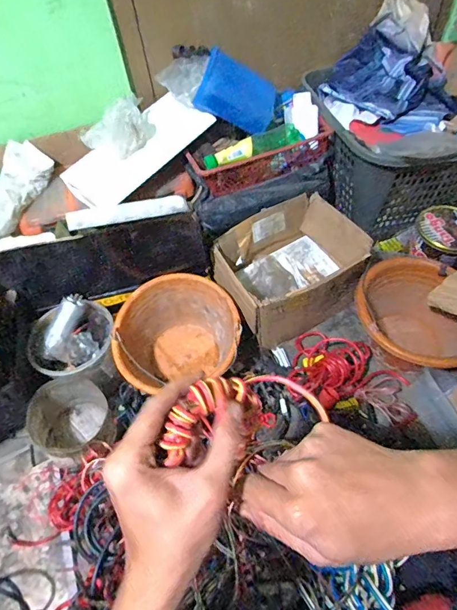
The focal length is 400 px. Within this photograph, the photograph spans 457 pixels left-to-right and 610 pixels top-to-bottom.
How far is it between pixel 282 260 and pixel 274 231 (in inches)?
3.06

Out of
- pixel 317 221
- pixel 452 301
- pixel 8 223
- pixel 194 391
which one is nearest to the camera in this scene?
pixel 194 391

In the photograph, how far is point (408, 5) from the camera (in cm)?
92.3

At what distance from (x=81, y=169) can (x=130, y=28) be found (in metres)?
0.321

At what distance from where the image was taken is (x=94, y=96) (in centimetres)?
88.5

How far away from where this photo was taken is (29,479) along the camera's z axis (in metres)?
0.821

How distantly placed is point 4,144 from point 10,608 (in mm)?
916

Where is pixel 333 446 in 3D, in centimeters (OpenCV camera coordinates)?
(7.2, 9.6, 27.8)

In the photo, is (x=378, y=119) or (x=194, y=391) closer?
(x=194, y=391)

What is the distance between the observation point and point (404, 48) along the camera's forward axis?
93.1cm

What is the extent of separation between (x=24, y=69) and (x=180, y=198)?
48.0 centimetres

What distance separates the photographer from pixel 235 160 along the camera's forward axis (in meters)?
0.848

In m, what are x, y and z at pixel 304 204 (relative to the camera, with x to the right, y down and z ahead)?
(0.181, -0.241, 0.940)

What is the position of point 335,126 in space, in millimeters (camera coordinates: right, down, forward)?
(239, -399, 865)

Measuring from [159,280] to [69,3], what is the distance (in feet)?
1.873

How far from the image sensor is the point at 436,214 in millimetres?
924

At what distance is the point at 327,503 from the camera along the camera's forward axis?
253 mm

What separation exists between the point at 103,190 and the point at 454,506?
2.633 feet

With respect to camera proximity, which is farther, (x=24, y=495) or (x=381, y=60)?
(x=381, y=60)

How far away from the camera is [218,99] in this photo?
85.6 cm

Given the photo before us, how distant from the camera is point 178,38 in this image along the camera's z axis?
87.9 cm

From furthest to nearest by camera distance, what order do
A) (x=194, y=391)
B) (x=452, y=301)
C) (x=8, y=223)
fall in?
(x=8, y=223) → (x=452, y=301) → (x=194, y=391)

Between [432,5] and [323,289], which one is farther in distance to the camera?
[432,5]
